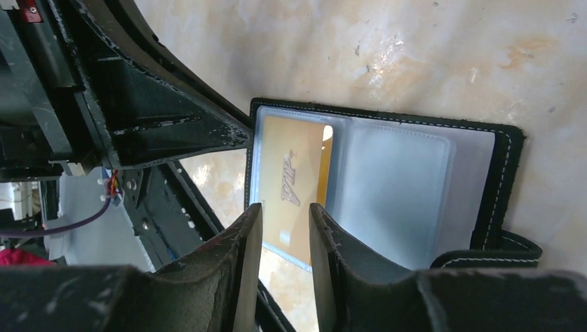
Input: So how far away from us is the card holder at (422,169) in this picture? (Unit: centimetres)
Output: 13.2 centimetres.
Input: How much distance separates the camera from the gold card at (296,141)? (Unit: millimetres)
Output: 178 millimetres.
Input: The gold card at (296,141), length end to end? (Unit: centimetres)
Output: 8.5 centimetres.
